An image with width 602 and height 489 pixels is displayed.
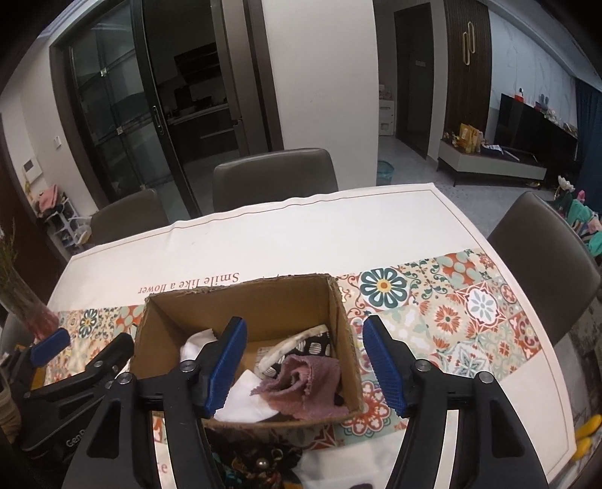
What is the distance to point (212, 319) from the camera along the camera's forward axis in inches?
11.54

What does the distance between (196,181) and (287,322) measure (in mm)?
2773

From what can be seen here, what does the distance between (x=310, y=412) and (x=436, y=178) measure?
8.517 ft

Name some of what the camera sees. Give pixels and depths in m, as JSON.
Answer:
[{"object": "open cardboard box", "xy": [301, 301], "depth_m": 0.278}, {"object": "mauve towel", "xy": [301, 384], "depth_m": 0.227}]

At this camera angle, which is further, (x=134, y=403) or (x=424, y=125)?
(x=424, y=125)

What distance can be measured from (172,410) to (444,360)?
377 millimetres

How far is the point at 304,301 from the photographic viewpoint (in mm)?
277

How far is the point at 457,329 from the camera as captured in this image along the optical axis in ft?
1.073

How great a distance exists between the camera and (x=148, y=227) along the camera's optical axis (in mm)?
655

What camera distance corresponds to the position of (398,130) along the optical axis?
3022 mm

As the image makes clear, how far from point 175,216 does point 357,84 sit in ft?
5.337

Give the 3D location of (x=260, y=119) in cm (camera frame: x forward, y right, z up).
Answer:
(127.9, -28.5, 89.6)

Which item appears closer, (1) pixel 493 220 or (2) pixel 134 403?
(2) pixel 134 403

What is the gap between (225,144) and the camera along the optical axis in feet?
9.820

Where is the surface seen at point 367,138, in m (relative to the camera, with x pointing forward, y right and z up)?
(1.292, 0.396, 0.768)

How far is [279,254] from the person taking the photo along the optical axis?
49.8 cm

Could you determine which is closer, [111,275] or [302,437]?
[302,437]

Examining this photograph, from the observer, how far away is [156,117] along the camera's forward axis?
105.4 cm
